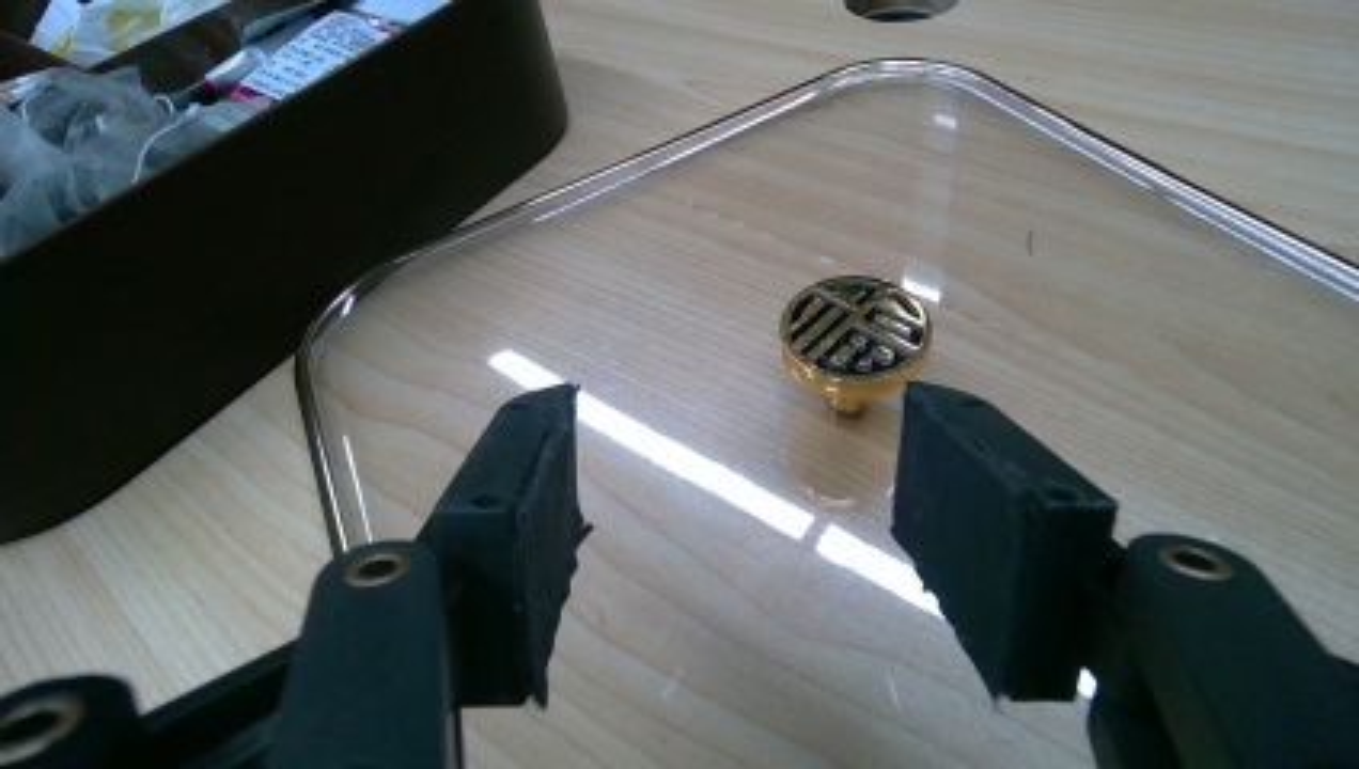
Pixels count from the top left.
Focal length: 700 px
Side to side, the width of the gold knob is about 3 cm.
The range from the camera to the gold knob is 15 cm.
